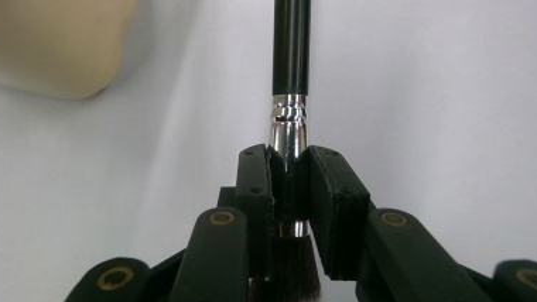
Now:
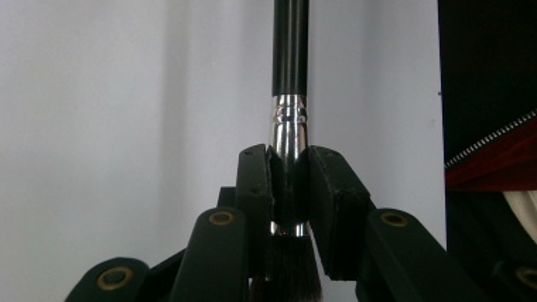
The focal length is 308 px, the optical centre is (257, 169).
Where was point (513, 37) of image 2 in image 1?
out of view
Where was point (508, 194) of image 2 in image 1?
out of view
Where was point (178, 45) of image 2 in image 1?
out of view
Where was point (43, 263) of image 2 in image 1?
[252, 137]
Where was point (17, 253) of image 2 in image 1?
[228, 119]
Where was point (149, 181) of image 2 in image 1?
[383, 76]
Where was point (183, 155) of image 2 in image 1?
[424, 58]
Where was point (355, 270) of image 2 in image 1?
on the gripper
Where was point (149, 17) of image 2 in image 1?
out of view
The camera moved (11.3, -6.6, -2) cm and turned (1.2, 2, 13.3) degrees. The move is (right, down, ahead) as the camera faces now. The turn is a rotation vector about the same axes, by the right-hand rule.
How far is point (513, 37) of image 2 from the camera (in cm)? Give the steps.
Match in image 1: out of view, so can't triangulate
Depth ≈ 19.6 cm
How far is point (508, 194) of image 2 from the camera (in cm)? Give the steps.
Match in image 1: out of view, so can't triangulate
Depth ≈ 21.4 cm
